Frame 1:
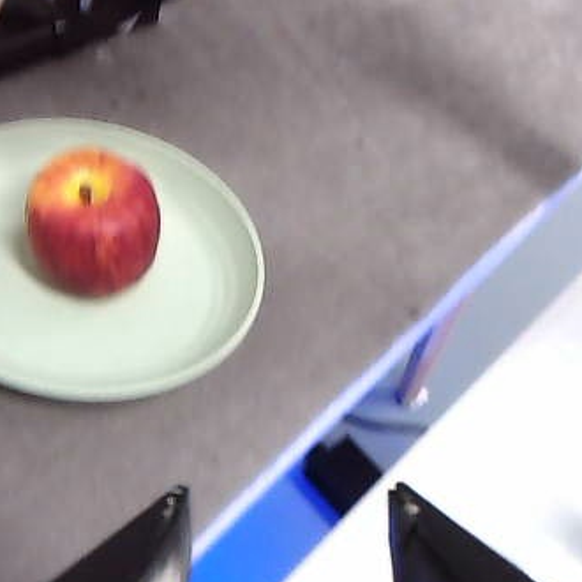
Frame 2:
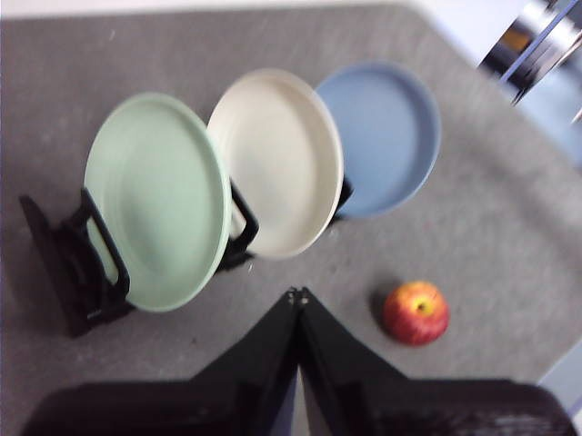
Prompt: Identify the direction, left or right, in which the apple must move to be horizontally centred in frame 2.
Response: left

